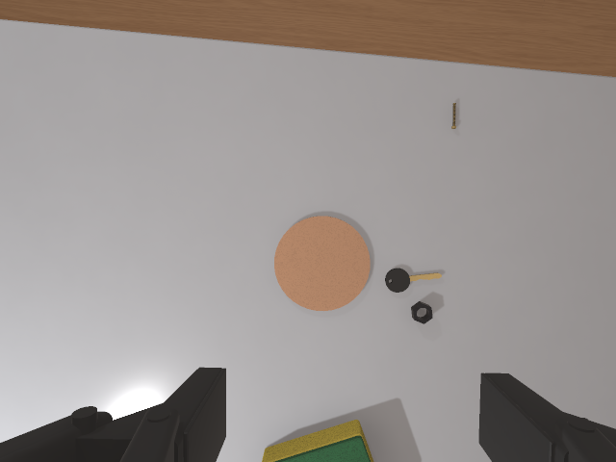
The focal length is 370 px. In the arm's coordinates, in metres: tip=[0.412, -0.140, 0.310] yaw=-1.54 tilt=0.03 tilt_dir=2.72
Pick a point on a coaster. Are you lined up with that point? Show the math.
Coaster: at (321, 263)
Going straight down, the gripper lands at: (330, 256)
Gap right in the picture ≈ -0.009 m
Gap up in the picture ≈ -0.008 m
Picture right, in the arm's axes = (cos(yaw), sin(yaw)) = (cos(-1.54), sin(-1.54)) = (0.031, -1.000)
Picture up, in the arm's axes = (-sin(yaw), cos(yaw)) = (1.000, 0.031)
Move = gap right * picture right + gap up * picture up = -0.009 * (0.031, -1.000) + (-0.008) * (1.000, 0.031) = (-0.008, 0.009) m
New position = tip + move = (0.412, -0.140) + (-0.008, 0.009) = (0.404, -0.131) m
Distance to move = sqrt((-0.008)^2 + 0.009^2) = 0.012 m
Lined up (within 0.02 m)? 0.012 < 0.02, so yes
